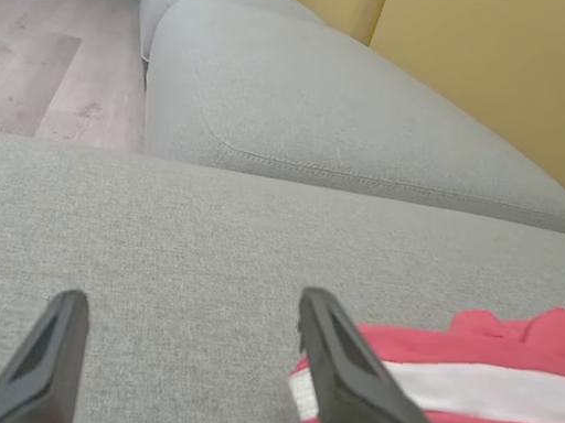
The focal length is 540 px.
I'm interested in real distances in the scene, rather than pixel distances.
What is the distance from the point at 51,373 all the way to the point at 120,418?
126mm

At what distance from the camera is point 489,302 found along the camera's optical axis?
1.148 ft

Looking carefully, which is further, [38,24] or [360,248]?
[38,24]

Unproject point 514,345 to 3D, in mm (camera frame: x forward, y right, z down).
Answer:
(230, 93, 55)

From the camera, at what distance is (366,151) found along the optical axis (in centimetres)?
69.6

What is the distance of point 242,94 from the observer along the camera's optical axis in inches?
29.72

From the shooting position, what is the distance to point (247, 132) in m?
0.658

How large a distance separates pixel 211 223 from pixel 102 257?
0.084 m

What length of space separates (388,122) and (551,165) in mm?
323

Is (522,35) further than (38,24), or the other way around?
(38,24)

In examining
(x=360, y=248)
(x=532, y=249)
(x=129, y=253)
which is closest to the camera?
(x=129, y=253)

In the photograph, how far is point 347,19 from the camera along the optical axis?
183.4 cm

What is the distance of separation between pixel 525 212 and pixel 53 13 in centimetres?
242.3

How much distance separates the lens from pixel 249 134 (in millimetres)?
655

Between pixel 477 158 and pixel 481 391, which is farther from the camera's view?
pixel 477 158

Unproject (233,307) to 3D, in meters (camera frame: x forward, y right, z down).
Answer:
(0.266, -0.024, 0.048)

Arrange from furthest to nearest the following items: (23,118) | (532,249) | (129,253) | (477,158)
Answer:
(23,118)
(477,158)
(532,249)
(129,253)

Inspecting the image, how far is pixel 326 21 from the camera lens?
2.011 meters

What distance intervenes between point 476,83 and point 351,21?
28.85 inches

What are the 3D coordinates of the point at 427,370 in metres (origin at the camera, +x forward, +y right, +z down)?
(0.198, 0.051, 0.057)

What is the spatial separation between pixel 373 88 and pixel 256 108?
0.287 metres

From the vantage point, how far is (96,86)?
1718 millimetres

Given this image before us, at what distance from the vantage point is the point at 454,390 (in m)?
0.191
